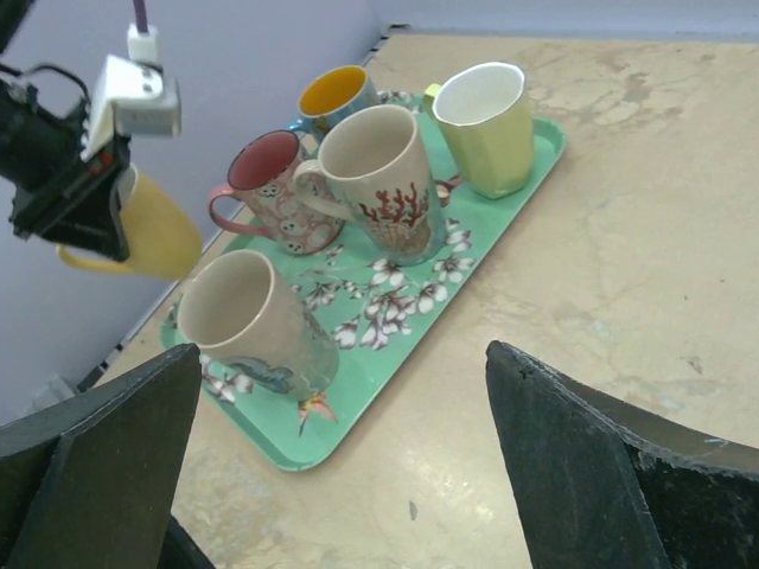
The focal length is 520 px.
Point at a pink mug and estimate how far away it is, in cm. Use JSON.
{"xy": [304, 230], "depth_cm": 56.8}
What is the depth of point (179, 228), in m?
0.489
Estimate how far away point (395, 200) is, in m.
0.450
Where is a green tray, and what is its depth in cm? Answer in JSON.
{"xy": [377, 302], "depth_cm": 52.4}
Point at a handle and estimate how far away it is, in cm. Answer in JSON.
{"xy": [224, 192], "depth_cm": 54.8}
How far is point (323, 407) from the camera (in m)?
0.486
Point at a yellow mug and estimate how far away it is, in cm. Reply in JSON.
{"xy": [479, 106], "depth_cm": 48.4}
